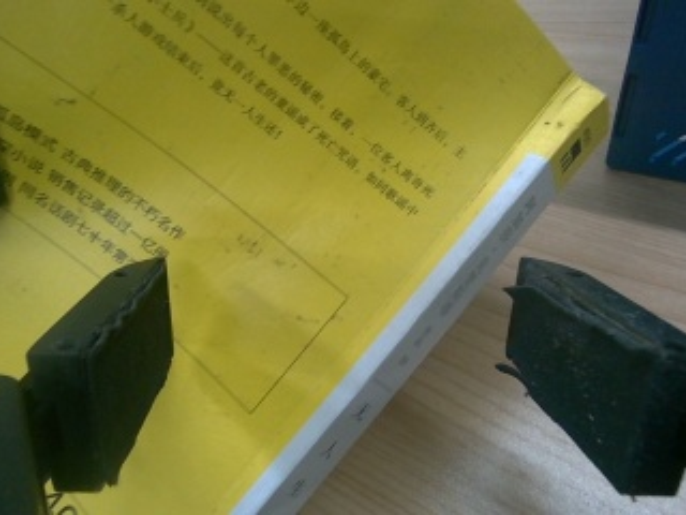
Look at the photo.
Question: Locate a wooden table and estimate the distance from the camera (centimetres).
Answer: (489, 428), 14 centimeters

